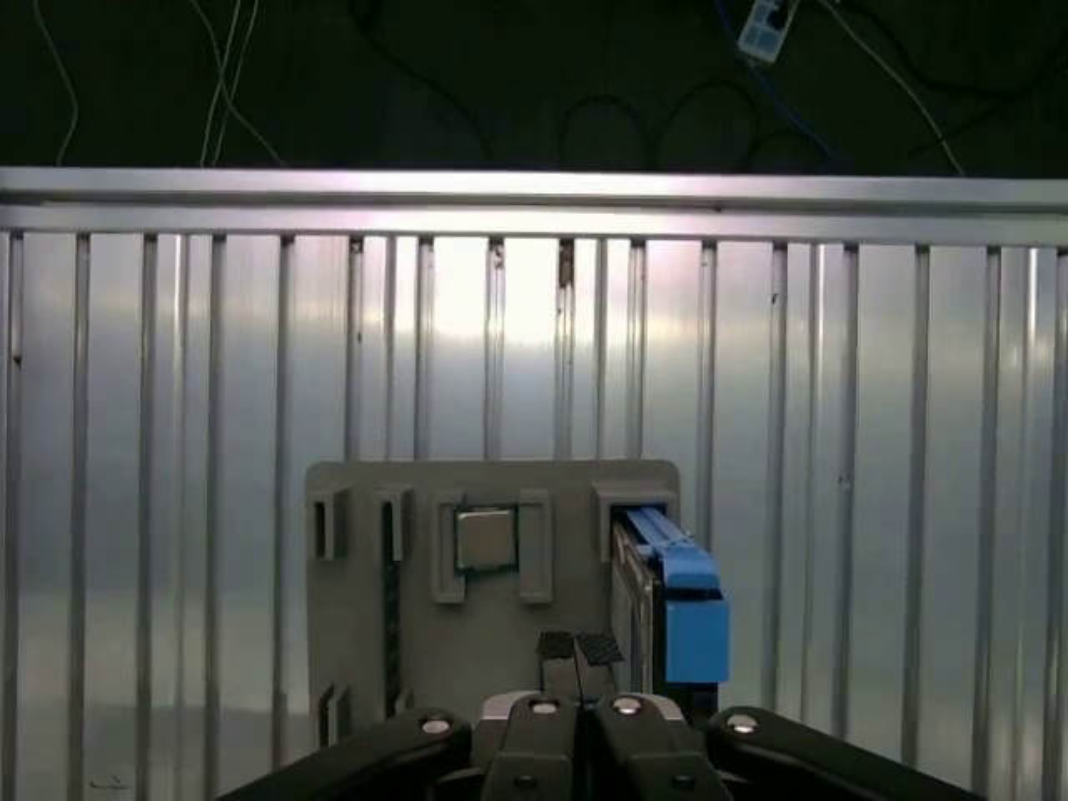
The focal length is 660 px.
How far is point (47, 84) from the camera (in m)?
1.214
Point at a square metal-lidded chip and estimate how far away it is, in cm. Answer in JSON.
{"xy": [484, 529], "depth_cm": 35.7}
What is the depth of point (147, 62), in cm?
120.8
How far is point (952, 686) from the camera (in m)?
0.368
